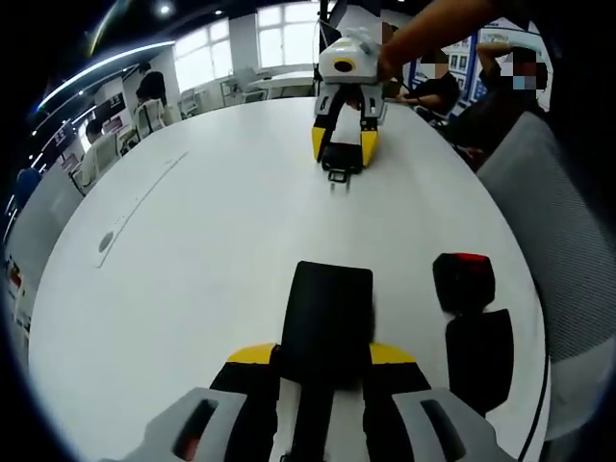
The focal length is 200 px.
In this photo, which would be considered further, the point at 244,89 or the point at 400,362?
the point at 244,89

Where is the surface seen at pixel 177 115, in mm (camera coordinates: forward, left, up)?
(2264, 2317, 2165)

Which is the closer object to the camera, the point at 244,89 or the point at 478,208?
the point at 478,208

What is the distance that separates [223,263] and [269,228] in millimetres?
54

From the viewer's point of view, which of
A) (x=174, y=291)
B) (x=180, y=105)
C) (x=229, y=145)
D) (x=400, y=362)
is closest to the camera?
(x=400, y=362)

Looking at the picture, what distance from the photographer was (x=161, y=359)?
109 millimetres

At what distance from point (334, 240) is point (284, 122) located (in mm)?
352

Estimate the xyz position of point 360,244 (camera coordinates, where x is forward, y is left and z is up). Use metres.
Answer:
(0.175, -0.038, 0.001)

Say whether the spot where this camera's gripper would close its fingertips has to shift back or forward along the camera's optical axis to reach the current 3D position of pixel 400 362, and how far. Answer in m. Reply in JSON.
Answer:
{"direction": "back", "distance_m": 0.042}

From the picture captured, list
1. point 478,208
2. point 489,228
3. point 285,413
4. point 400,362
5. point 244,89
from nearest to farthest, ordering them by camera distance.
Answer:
point 400,362 → point 285,413 → point 489,228 → point 478,208 → point 244,89

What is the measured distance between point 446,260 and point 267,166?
0.800 ft

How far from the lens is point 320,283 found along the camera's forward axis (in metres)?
0.12

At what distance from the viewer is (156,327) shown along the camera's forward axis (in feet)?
0.41

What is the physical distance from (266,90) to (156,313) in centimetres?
224.2

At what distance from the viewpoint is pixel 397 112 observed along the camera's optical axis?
1.567 feet

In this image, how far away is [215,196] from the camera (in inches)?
8.96

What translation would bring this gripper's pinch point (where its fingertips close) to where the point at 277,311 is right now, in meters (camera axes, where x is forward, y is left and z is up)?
(0.025, 0.032, 0.012)

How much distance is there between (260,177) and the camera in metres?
0.25

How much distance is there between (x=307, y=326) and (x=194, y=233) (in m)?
0.16

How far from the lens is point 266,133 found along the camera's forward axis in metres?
0.35

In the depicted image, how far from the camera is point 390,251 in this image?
0.556 feet

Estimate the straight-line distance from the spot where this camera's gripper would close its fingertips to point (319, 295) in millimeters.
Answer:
30

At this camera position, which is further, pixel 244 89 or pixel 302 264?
pixel 244 89

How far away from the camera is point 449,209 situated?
0.20 m

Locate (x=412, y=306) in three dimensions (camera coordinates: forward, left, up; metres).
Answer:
(0.138, -0.072, -0.046)

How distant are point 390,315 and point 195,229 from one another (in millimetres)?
206

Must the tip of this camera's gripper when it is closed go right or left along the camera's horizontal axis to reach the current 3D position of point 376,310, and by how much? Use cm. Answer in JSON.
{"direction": "right", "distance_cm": 4.0}
